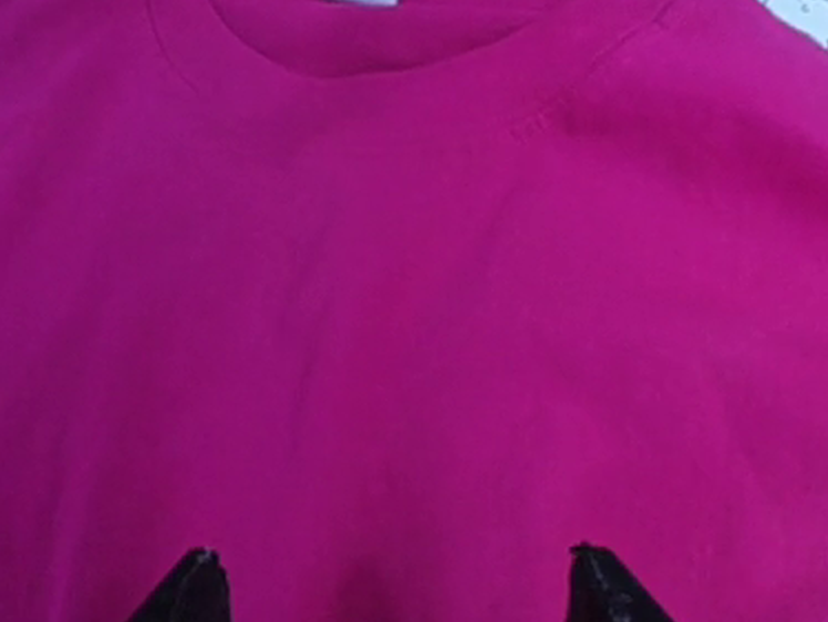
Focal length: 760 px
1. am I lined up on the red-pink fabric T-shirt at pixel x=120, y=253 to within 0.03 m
Nope
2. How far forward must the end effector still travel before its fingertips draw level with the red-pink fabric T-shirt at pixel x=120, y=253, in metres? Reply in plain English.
Approx. 0.093 m.
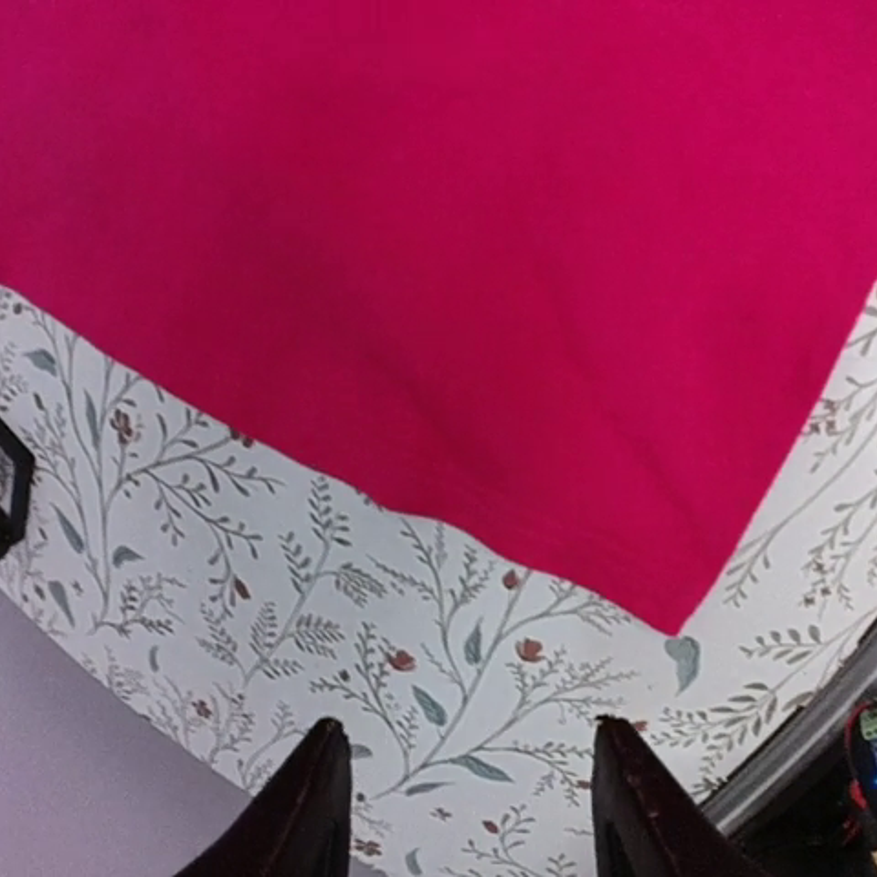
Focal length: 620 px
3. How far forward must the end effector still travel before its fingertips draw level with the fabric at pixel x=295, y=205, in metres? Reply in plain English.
Approx. 0.156 m.
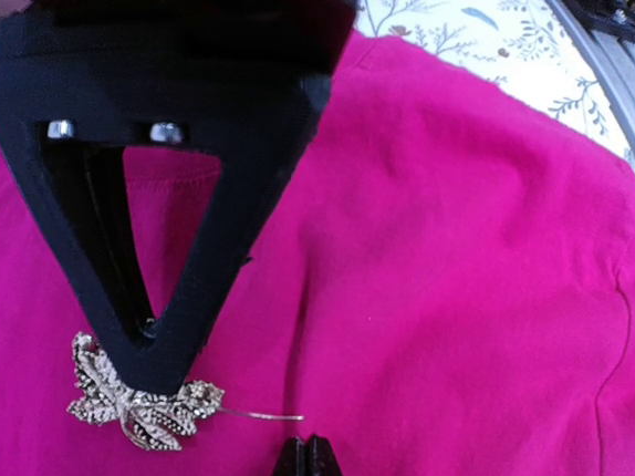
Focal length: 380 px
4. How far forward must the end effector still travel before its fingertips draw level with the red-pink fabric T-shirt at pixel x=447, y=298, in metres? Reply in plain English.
Approx. 0.030 m.
